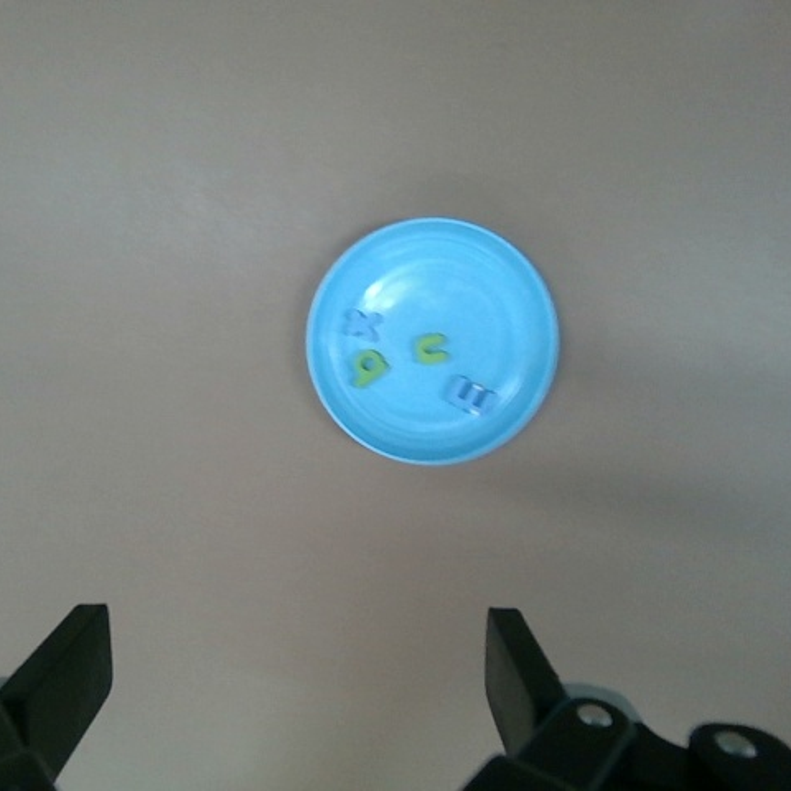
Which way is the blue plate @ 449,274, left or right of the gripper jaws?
right
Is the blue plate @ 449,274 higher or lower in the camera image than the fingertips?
higher
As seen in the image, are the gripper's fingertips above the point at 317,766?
yes
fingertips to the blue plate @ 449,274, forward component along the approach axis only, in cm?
37.7
